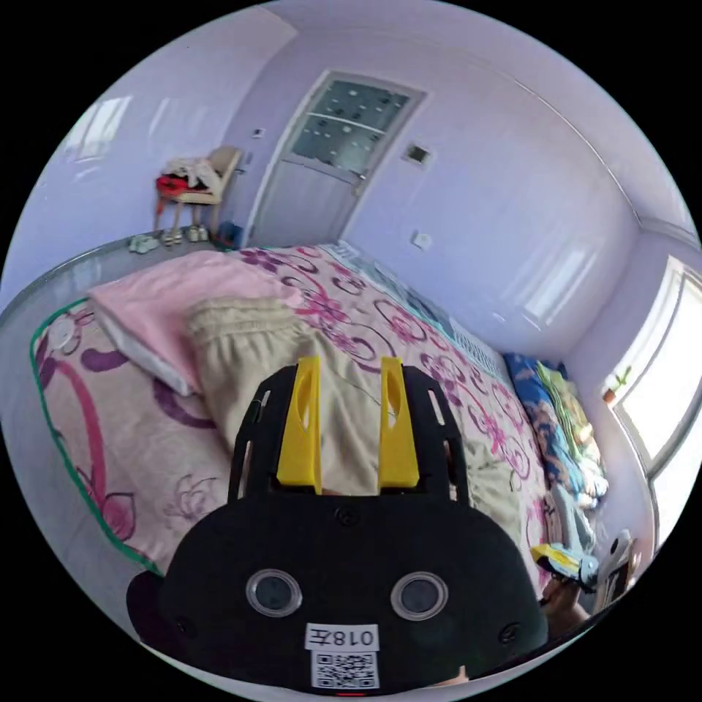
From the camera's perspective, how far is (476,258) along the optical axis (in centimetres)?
116.4

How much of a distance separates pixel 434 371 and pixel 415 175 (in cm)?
131.1

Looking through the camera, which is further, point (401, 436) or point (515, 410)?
point (515, 410)

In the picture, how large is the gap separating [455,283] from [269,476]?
1.553 metres

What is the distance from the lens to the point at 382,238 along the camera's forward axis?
129.8 centimetres

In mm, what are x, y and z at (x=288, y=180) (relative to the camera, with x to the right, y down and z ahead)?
(-515, -1411, 1234)

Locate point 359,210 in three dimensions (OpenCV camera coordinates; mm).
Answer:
(47, -1029, 1240)

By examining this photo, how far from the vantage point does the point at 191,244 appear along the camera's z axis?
140.5 cm

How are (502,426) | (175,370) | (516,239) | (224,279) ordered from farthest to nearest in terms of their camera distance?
1. (516,239)
2. (502,426)
3. (224,279)
4. (175,370)

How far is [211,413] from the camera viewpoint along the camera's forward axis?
0.189 meters

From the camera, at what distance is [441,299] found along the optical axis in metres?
1.383

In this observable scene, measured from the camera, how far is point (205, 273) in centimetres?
33.1

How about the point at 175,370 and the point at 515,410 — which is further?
the point at 515,410

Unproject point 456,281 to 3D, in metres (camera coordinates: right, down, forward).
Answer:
(0.733, -0.532, 1.285)

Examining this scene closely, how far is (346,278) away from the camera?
79.7 centimetres

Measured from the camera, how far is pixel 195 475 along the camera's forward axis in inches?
5.54

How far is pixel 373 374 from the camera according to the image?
445mm

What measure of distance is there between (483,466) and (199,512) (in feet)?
1.851

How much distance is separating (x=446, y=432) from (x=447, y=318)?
1.363 meters

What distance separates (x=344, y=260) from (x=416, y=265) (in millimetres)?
599

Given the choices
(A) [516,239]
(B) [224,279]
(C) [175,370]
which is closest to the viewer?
(C) [175,370]

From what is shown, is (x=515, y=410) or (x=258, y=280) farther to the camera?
(x=515, y=410)

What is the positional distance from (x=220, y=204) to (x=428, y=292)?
2.034 meters
